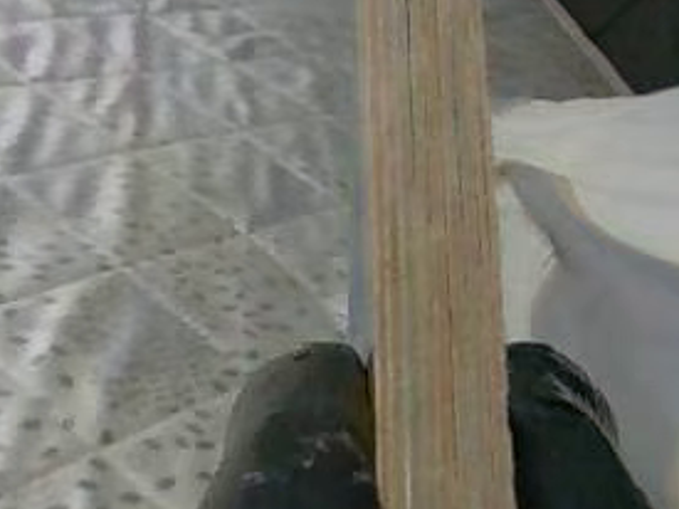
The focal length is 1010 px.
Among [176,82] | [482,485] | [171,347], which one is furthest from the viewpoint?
[176,82]

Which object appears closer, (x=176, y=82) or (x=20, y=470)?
(x=20, y=470)

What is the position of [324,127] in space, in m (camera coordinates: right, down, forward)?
(-0.011, -0.093, 0.757)

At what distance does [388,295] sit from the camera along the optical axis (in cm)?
7.3

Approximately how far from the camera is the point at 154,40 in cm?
79.4

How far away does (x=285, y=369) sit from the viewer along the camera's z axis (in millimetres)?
87

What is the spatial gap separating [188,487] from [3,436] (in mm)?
78

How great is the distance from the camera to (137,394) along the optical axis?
45.2 centimetres

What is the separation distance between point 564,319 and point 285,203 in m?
0.224

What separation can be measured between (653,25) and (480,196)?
102.5cm

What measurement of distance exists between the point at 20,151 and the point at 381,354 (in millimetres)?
566

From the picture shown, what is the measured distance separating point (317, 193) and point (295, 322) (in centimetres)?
15.1

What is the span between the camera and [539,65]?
3.378 ft

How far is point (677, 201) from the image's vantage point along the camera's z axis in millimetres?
484

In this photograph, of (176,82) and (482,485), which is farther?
(176,82)

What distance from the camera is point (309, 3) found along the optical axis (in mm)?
980

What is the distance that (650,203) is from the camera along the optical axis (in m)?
0.489

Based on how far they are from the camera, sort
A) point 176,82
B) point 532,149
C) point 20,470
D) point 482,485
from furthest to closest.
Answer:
point 176,82 → point 532,149 → point 20,470 → point 482,485

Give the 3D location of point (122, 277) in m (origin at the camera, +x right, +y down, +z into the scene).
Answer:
(-0.113, 0.013, 0.523)

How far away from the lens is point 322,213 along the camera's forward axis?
2.128 feet

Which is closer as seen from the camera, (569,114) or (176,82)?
(569,114)

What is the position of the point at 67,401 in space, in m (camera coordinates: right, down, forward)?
(-0.118, 0.064, 0.434)

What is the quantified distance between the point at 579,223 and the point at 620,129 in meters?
0.091
